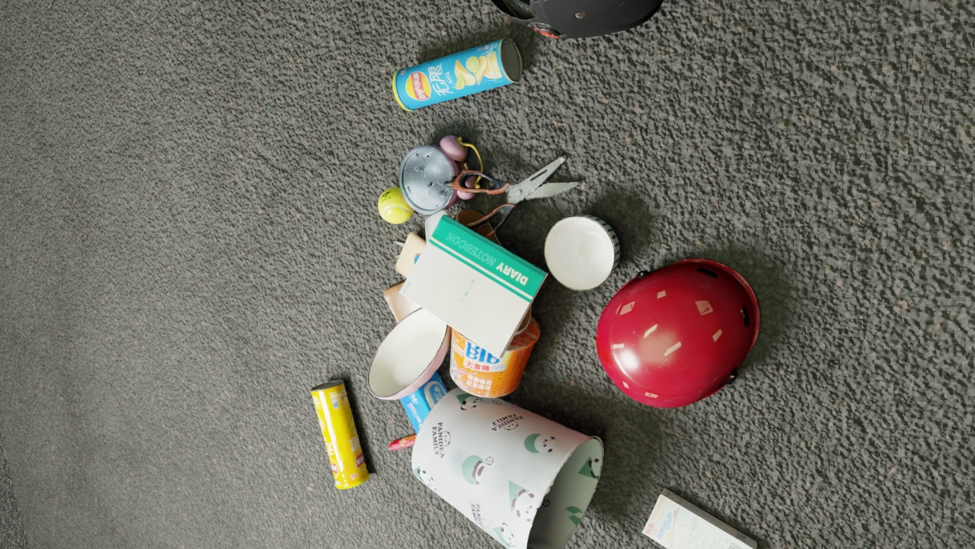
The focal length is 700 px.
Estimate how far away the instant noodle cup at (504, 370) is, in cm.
116.8
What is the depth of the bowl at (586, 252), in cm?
108.0
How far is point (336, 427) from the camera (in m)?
1.41
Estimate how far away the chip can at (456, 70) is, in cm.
113.2
